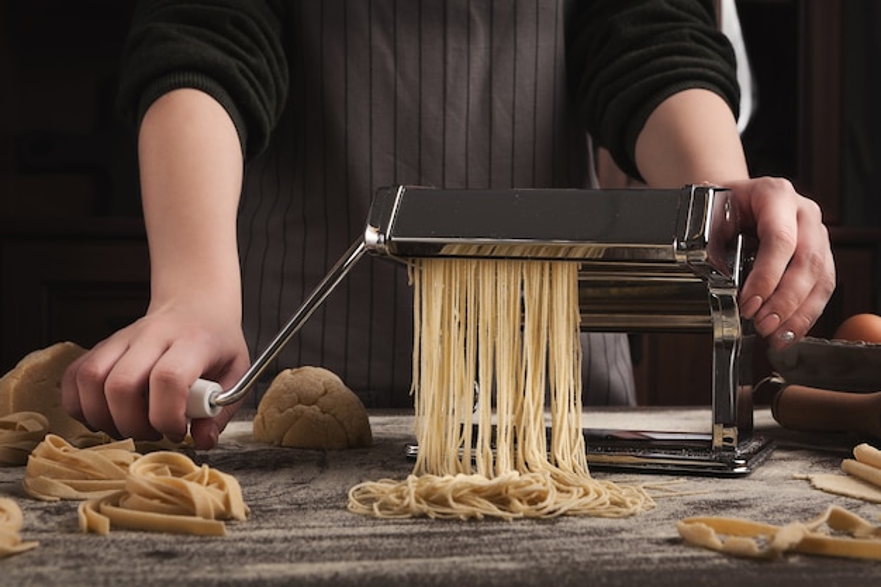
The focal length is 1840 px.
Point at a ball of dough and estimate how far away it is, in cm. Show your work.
Pixel: (311, 413)
Edge pixels: (259, 404), (369, 421)
Apparent size = √((369 − 259)² + (421 − 404)²) = 111 px
Real size ≈ 6.8 cm
Distance = focal length × real size / apparent size = 1840 × 6.8 / 111 = 112.7 cm
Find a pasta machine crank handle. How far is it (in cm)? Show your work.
Pixel: (220, 397)
Edge pixels: (187, 417), (366, 248)
Apparent size = √((366 − 187)² + (417 − 248)²) = 246 px
Real size ≈ 13.8 cm
Distance = focal length × real size / apparent size = 1840 × 13.8 / 246 = 103.2 cm
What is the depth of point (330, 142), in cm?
140.9
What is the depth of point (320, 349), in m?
1.377
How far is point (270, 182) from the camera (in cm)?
142.3
